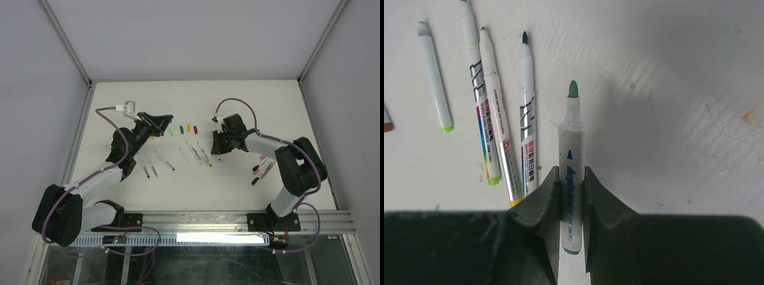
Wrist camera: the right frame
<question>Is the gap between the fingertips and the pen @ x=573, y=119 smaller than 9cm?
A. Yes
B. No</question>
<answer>A</answer>
